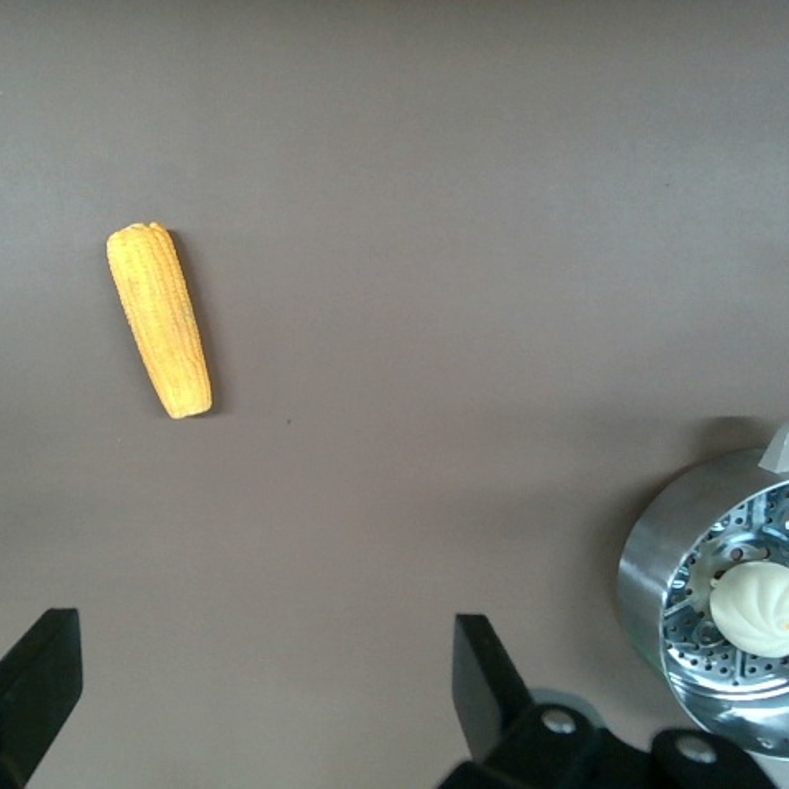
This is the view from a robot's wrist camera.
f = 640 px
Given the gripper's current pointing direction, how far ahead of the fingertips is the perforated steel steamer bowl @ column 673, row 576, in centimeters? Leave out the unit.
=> 29.9
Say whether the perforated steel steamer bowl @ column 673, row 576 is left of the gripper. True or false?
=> False
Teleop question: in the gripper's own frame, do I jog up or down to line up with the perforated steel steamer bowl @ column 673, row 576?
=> down
